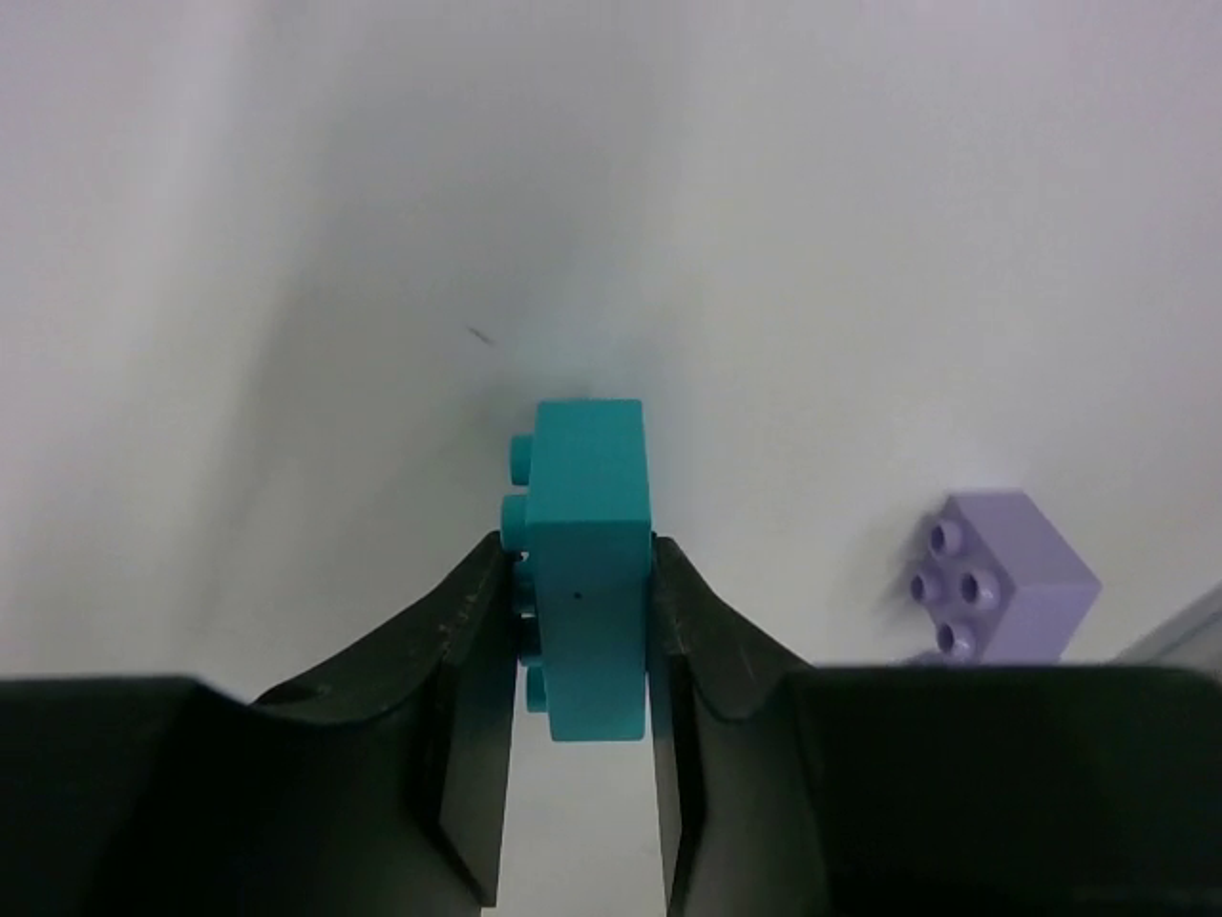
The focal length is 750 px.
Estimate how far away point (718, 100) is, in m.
0.118
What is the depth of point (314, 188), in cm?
12.0
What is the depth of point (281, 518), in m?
0.158
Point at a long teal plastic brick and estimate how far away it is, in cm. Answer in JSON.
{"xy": [583, 526], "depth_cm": 11.7}
